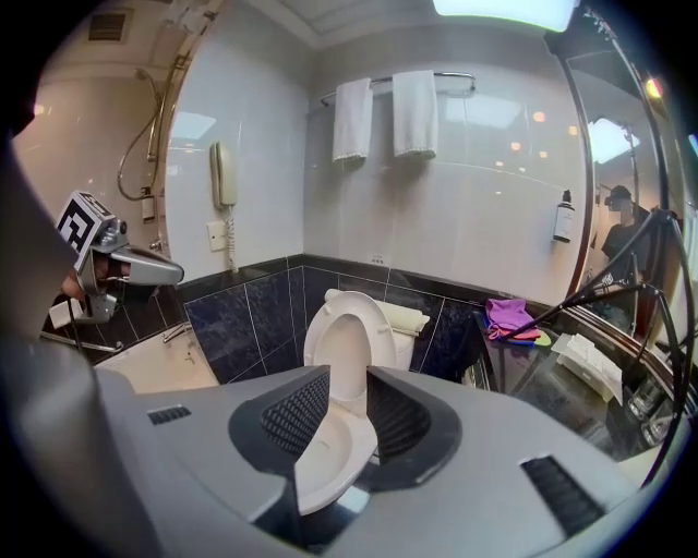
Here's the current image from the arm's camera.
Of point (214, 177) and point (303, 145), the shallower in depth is point (214, 177).
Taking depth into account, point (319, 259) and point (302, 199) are 31 centimeters apart.
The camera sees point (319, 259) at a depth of 80 centimeters.
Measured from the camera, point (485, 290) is 49 centimeters away.
